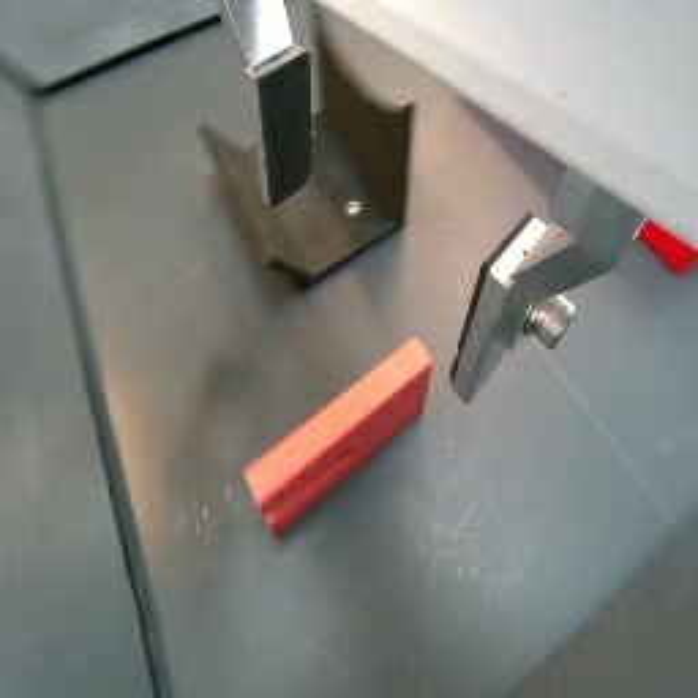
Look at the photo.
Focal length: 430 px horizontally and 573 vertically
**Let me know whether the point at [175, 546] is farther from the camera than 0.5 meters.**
no

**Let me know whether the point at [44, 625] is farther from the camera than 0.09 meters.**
yes

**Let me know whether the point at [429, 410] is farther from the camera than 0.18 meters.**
yes

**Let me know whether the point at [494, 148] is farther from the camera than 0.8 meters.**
no

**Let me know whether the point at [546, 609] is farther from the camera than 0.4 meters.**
no

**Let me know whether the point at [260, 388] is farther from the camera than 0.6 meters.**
no

